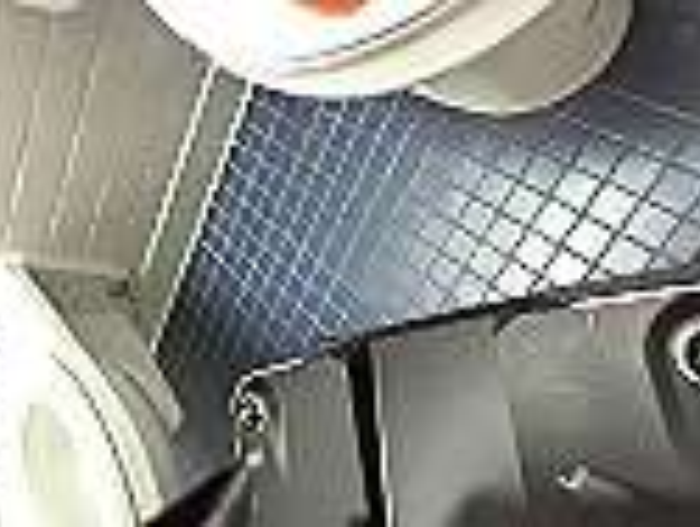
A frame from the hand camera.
The z-distance from the camera to the blue tiled floor near [434, 210] is 0.809 metres.
The spot at pixel [512, 361] has a depth from the camera of 0.486 metres.
The difference in camera distance, the spot at pixel [557, 70] minus the spot at pixel [574, 333], is 0.156 metres.
